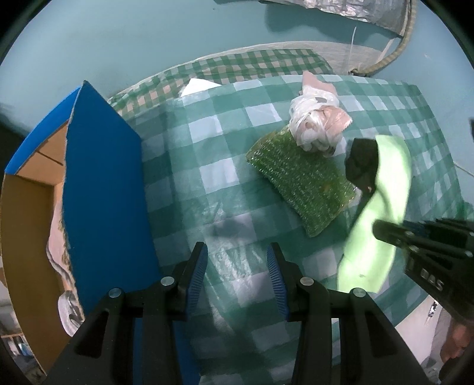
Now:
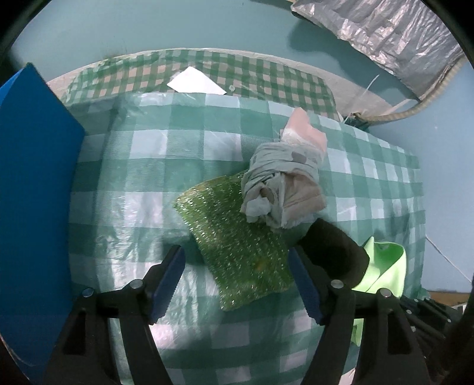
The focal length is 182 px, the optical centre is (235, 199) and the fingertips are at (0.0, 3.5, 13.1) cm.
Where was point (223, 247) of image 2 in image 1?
[294, 180]
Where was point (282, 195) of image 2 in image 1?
[321, 123]
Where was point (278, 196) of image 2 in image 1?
[318, 125]
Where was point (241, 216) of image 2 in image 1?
[297, 154]
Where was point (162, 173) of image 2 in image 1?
[225, 145]
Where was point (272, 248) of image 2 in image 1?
[329, 171]
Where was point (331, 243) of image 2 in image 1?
[371, 147]
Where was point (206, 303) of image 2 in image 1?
[294, 237]
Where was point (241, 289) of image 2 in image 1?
[319, 211]
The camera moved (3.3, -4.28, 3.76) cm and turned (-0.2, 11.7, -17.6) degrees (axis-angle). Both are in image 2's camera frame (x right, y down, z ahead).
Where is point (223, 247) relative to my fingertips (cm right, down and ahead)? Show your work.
Match in image 1: (294, 180)
Lens distortion: small
With the camera's turn undone = (294, 180) rotated by (0.2, -11.7, 17.6) degrees = (258, 193)
Shift in y = 193 - 247 = -54 px
Pixels from centre = 193 - 199 = -6 px
Depth = (focal length × move down - pixels from centre × move ahead) / shift = (182 × (-4.28) - (-6) × 3.76) / (-54) = (-778.96 - (-22.56)) / (-54) = -756.4 / (-54) = 14.0 cm
Right of the camera = (x - centre x) × depth / focal length = (223 - 235) × 14.0 / 182 = -0.9 cm
Down from the camera = (y - centre y) × depth / focal length = (247 - 199) × 14.0 / 182 = 3.7 cm
Offset = (right, down, depth) - fingertips = (-0.9, 3.7, 14.0) - (0.0, 3.5, 13.1) = (-0.9, 0.2, 0.9) cm
Would the fingertips close on that exact spot? maybe
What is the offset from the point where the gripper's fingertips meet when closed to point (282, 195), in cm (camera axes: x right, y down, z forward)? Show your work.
Match in image 1: (321, 123)
Lens distortion: too large to triangulate
Depth ≈ 11.1 cm
Right of the camera = (x - centre x) × depth / focal length = (282 - 235) × 11.1 / 182 = 2.9 cm
Down from the camera = (y - centre y) × depth / focal length = (195 - 199) × 11.1 / 182 = -0.2 cm
Offset = (right, down, depth) - fingertips = (2.9, -0.2, 11.1) - (0.0, 3.5, 13.1) = (2.9, -3.7, -2.0) cm
Would the fingertips close on that exact spot? no
